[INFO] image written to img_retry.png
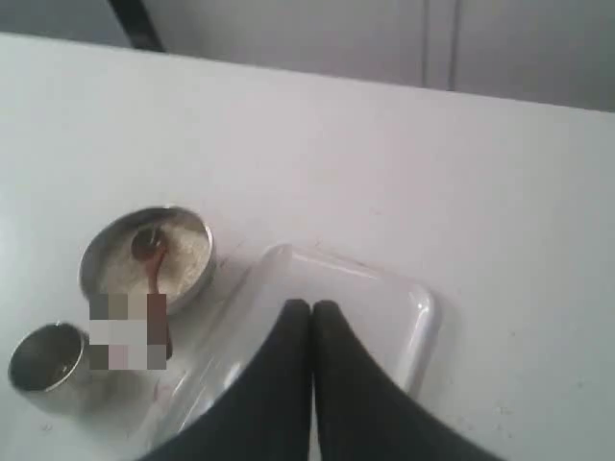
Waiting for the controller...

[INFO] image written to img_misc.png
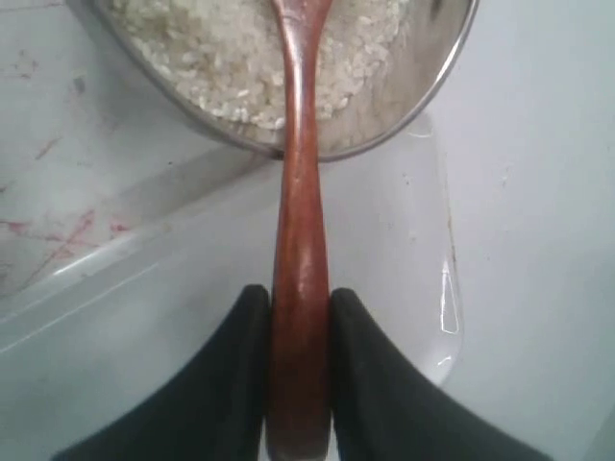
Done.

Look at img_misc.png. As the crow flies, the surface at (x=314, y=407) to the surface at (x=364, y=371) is 28 mm.
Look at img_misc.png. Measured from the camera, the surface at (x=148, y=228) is 176 mm away.
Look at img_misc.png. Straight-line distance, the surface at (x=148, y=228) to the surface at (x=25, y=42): 70 mm.
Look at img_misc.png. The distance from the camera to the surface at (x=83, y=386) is 172 mm.
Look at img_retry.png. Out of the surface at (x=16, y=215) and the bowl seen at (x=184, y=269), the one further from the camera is the surface at (x=16, y=215).
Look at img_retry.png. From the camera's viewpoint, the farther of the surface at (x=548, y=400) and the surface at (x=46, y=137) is the surface at (x=46, y=137).
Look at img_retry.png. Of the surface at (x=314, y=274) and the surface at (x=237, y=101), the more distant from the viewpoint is the surface at (x=237, y=101).
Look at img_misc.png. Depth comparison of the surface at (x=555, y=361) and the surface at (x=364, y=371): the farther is the surface at (x=555, y=361).
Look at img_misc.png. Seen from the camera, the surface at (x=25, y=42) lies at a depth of 142 mm.
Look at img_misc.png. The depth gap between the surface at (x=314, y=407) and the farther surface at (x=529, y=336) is 301 mm.
